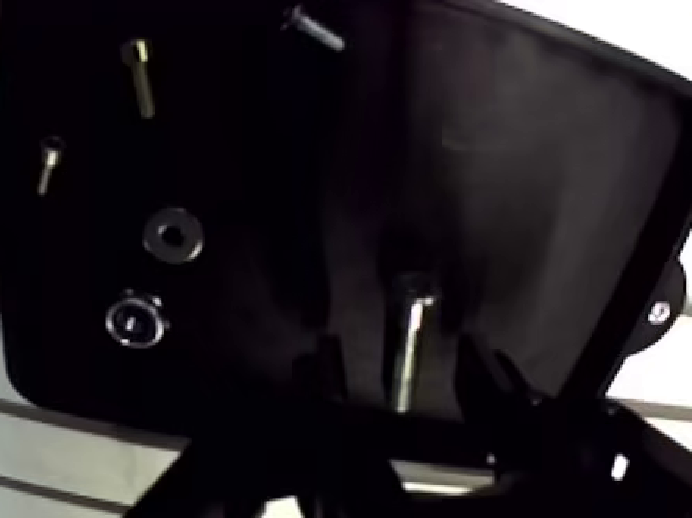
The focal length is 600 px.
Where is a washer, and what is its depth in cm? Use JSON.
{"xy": [171, 234], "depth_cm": 16.8}
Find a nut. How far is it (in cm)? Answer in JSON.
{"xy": [135, 319], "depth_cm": 17.8}
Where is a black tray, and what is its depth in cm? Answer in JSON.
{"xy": [544, 173], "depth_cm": 15.8}
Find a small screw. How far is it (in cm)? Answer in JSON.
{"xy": [50, 164], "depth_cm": 15.3}
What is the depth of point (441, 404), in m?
0.203
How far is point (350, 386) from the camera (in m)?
0.199
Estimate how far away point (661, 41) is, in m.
0.139
